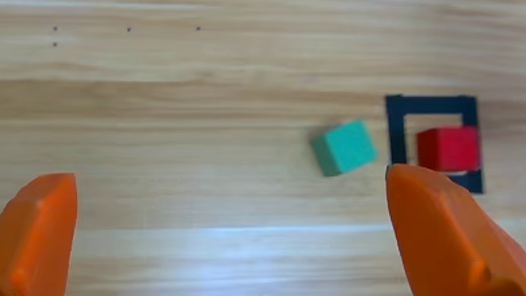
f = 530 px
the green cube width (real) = 5.4 cm
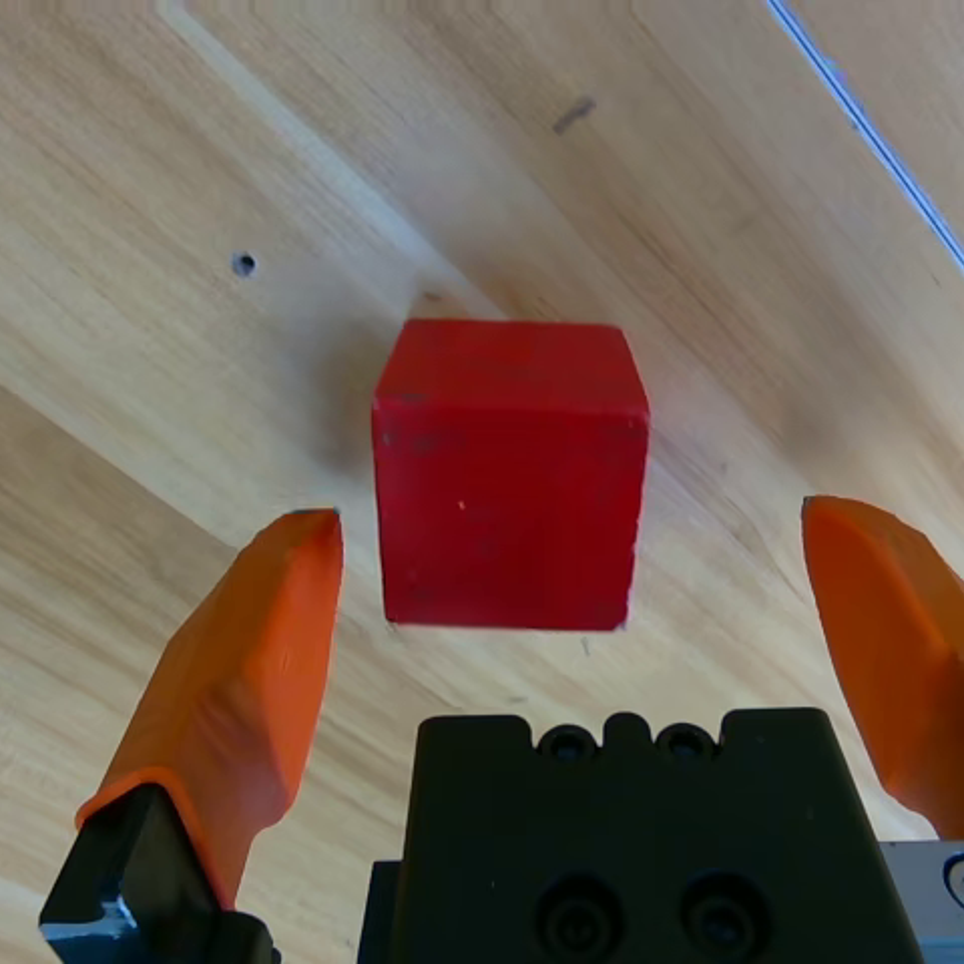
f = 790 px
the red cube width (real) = 3.9 cm
